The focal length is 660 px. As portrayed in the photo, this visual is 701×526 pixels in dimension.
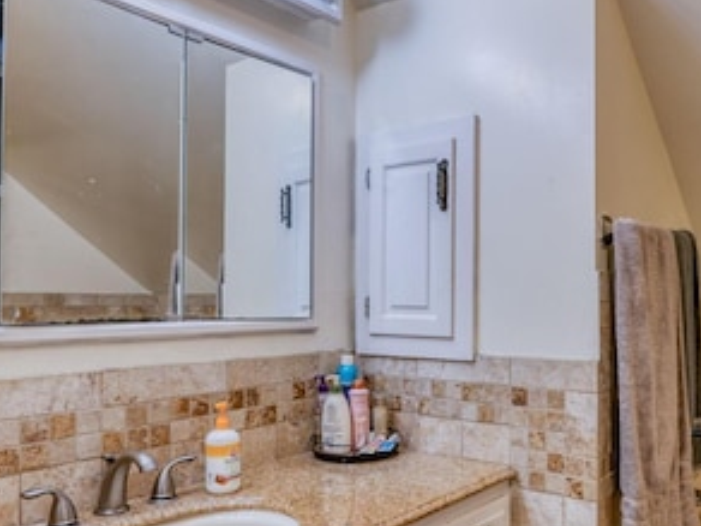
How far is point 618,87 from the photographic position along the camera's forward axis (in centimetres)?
173

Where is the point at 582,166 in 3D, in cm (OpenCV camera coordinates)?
(60, -25, 161)

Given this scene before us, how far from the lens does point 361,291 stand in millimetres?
2080

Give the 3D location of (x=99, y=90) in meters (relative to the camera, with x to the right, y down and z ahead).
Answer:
(-0.54, -0.39, 1.67)

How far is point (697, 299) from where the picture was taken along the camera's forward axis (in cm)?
189

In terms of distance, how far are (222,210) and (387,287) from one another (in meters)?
0.51

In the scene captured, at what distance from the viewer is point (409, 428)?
1.95 meters

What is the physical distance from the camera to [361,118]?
215 cm

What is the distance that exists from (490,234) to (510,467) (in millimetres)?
641

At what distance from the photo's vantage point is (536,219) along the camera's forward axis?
1694 mm

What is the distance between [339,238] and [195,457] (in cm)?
77

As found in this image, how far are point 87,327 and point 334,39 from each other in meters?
1.13

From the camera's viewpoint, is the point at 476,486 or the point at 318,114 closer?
the point at 476,486

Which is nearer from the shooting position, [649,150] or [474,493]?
[474,493]

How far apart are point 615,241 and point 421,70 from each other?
80cm

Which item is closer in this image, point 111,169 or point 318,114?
point 111,169

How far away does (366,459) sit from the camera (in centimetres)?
181

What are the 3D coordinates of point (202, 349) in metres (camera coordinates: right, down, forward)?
(-0.35, 0.22, 1.75)

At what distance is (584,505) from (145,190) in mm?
1348

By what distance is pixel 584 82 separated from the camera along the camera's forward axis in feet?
5.31

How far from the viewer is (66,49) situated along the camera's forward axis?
64.3 inches
